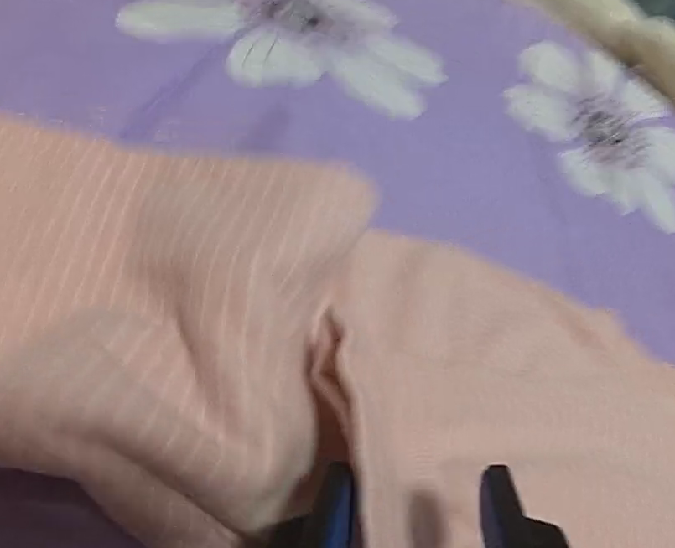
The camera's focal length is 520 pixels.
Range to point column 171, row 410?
Roughly 100 millimetres from the viewpoint.
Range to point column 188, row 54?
Roughly 236 millimetres from the viewpoint.
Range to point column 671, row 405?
Roughly 223 millimetres from the viewpoint.
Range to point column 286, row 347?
Roughly 121 millimetres from the viewpoint.
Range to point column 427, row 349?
Roughly 173 millimetres from the viewpoint.
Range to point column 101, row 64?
Roughly 204 millimetres from the viewpoint.
